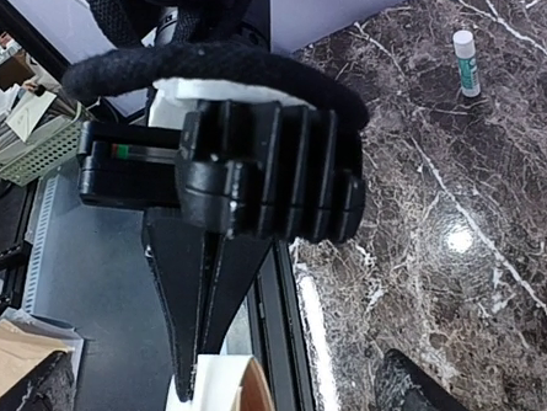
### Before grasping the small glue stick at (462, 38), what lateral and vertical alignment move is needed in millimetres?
260 right, 38 up

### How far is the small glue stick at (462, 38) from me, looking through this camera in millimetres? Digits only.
398

